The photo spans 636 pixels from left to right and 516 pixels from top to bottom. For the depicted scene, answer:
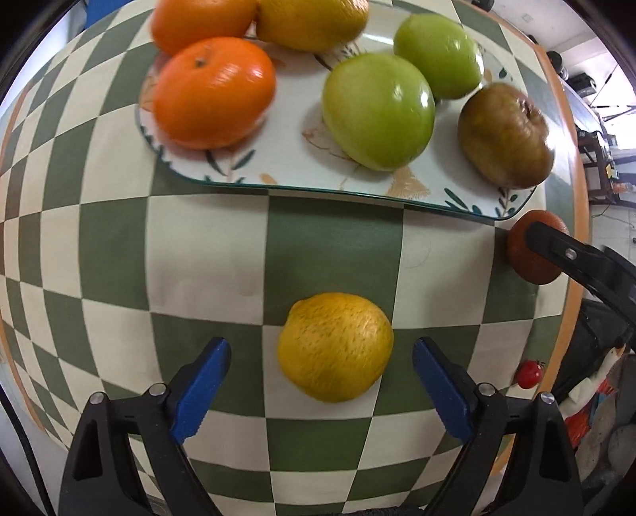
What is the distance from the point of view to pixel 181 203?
0.399 ft

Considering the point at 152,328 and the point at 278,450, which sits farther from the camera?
the point at 278,450

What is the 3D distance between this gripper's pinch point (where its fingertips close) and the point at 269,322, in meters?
0.030

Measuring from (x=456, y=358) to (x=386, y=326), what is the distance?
9.7cm

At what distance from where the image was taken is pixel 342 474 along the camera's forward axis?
0.536 feet

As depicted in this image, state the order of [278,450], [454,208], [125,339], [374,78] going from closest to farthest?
[374,78] < [454,208] < [125,339] < [278,450]

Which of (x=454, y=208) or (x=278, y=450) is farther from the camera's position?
(x=278, y=450)

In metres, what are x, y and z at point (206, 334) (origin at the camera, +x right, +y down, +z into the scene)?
(-0.069, 0.039, 0.134)

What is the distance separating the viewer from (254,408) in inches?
5.68

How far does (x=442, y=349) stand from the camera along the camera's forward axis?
0.151m

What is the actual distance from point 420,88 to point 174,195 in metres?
0.139

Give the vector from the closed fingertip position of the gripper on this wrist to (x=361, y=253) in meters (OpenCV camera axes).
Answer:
(0.023, -0.044, 0.005)

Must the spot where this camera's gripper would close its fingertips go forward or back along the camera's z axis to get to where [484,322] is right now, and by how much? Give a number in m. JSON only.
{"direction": "forward", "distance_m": 0.022}

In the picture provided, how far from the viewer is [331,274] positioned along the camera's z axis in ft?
0.446

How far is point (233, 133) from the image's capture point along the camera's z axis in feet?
0.295

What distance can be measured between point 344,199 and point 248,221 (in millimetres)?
54

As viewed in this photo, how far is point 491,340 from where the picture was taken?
0.157 meters

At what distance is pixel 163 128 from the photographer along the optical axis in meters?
0.077

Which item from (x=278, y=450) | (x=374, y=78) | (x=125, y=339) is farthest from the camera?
(x=278, y=450)

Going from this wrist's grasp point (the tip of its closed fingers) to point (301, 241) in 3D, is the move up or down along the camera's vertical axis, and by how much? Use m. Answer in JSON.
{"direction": "up", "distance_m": 0.050}

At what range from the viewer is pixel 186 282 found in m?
0.128

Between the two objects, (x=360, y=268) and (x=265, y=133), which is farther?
(x=360, y=268)

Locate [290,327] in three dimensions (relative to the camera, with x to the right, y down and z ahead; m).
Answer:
(-0.013, 0.025, 0.103)

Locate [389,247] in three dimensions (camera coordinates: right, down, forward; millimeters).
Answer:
(40, -13, 137)

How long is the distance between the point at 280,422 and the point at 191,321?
94 mm

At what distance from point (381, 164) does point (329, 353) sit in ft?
0.266

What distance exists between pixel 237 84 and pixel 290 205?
7.1 cm
